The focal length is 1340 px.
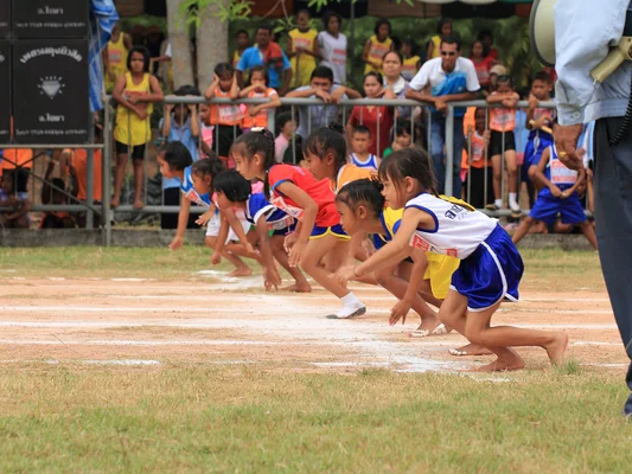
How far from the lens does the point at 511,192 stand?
1635cm

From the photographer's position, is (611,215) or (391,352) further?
(391,352)

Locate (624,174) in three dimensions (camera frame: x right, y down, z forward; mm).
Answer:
(1225, -247, 5349)

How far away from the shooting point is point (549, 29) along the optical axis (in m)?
5.47

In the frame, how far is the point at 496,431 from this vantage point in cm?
504

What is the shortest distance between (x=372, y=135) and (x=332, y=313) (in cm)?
648

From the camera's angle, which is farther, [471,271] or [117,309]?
[117,309]

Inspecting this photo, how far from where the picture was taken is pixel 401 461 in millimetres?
4573

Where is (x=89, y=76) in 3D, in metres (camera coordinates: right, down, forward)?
(-2.65, -1.88, 15.70)

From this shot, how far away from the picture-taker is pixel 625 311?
539 cm

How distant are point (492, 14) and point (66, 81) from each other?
6.88 meters

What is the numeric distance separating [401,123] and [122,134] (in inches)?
133

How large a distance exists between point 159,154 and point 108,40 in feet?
12.5

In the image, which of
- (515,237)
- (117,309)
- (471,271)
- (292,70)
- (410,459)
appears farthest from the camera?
(292,70)

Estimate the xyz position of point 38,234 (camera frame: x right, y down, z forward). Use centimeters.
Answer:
(-331, -4, 1599)

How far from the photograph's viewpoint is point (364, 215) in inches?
321

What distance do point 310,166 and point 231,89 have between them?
18.5 ft

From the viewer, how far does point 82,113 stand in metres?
15.7

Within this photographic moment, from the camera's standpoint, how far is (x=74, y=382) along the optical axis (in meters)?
6.16

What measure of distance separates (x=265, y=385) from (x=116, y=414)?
3.23ft

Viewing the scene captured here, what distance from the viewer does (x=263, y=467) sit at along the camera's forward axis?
451 centimetres

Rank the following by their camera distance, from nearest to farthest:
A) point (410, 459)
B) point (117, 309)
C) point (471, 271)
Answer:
1. point (410, 459)
2. point (471, 271)
3. point (117, 309)

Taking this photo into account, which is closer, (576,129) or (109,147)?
(576,129)
